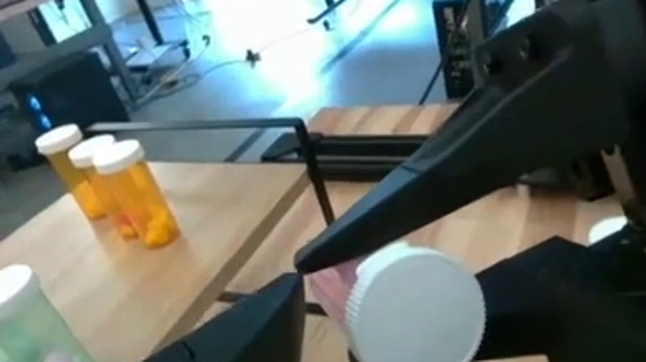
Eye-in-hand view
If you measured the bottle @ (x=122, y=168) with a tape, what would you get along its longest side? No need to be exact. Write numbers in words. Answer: six centimetres
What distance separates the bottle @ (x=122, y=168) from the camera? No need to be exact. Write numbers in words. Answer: twenty-nine centimetres
